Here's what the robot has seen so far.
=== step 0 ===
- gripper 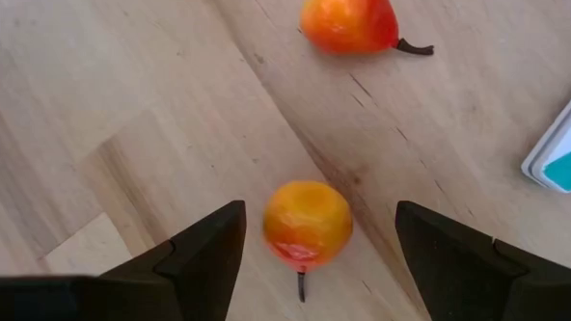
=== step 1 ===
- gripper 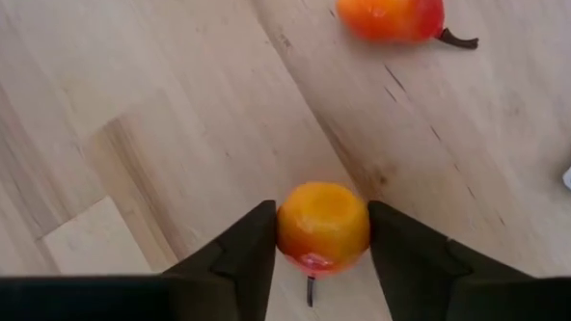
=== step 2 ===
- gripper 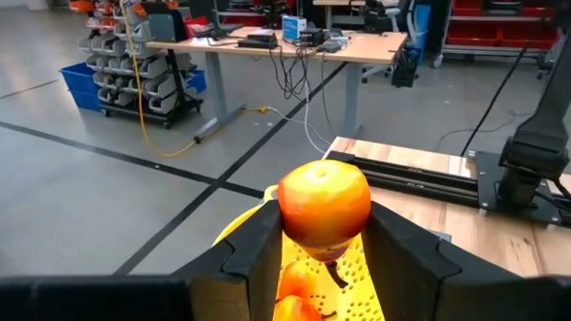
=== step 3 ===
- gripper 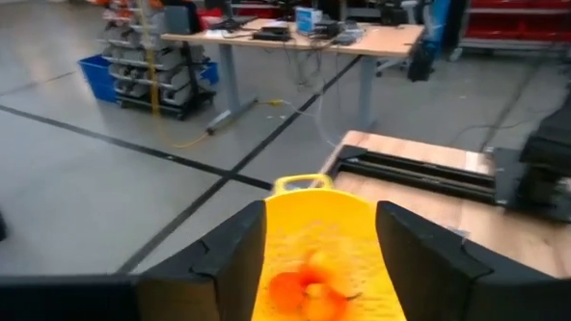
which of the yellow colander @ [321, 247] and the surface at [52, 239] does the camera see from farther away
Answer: The surface at [52, 239].
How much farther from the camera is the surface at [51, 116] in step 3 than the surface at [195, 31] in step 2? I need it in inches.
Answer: 33.5 inches.
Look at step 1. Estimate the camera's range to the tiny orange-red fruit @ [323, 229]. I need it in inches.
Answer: 3.5 inches.
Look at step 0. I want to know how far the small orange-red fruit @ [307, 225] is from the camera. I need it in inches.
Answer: 4.0 inches.
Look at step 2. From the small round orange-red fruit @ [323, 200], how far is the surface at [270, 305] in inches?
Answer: 1.3 inches.
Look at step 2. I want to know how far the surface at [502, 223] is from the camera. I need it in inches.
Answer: 21.5 inches.
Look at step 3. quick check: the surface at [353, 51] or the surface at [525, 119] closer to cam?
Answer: The surface at [353, 51].
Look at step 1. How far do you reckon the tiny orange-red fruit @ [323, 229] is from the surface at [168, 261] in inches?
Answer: 2.9 inches.
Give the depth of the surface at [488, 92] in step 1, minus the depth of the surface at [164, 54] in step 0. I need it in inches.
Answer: -1.2 inches.
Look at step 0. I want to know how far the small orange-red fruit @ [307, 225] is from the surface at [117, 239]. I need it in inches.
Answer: 3.6 inches.
